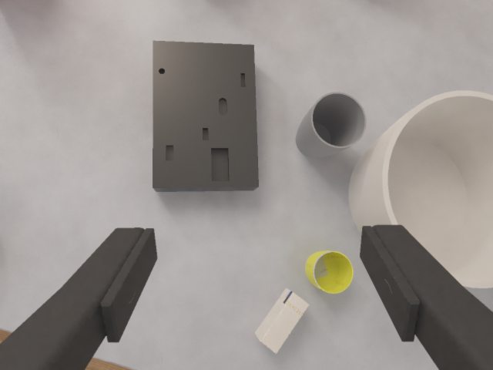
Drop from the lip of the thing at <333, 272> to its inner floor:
3.1 cm
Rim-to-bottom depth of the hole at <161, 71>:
0.6 cm
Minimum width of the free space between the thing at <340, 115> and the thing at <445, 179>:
1.7 cm
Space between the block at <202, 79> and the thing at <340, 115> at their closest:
4.5 cm
